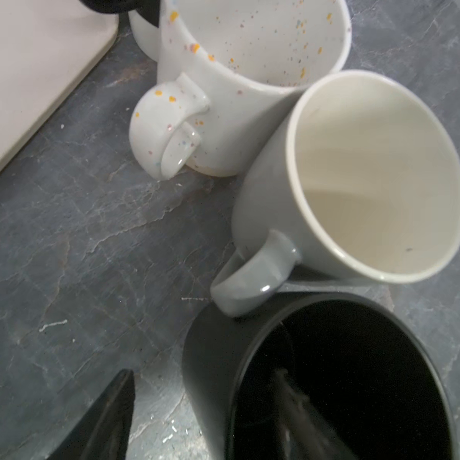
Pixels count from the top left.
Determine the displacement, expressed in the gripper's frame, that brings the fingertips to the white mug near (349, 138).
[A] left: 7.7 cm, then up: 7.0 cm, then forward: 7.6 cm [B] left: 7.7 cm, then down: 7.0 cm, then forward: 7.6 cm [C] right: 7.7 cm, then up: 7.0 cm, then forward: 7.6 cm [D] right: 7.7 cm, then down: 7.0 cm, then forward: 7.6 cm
[C]
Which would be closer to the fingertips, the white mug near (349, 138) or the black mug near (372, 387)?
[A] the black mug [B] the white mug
[A]
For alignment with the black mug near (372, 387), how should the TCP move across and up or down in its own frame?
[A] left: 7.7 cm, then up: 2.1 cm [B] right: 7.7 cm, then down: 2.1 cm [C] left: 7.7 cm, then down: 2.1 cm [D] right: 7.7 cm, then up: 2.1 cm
[B]
